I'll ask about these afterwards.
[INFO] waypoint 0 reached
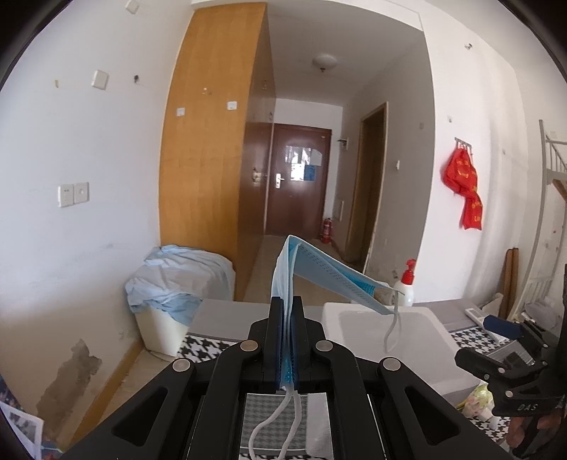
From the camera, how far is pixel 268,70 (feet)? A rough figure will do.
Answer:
6
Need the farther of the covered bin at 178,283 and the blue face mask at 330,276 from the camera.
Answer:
covered bin
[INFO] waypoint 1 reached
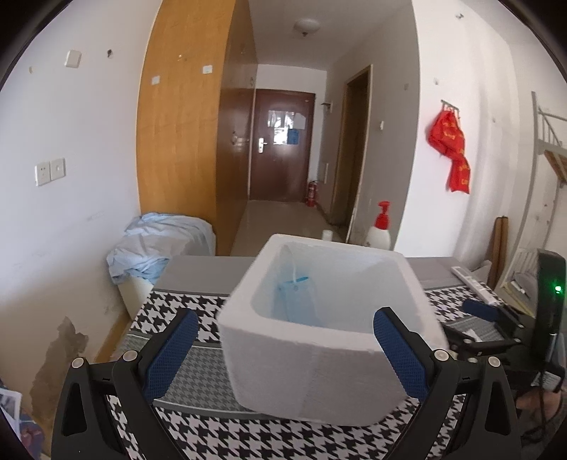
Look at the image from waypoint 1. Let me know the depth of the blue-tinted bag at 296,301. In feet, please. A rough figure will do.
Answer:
1
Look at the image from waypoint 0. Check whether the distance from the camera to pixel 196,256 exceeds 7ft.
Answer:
no
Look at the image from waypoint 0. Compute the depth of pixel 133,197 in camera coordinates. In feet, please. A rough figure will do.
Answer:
3
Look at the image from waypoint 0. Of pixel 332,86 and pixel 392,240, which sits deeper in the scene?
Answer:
pixel 332,86
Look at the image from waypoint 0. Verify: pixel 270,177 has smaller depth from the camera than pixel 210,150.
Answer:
no
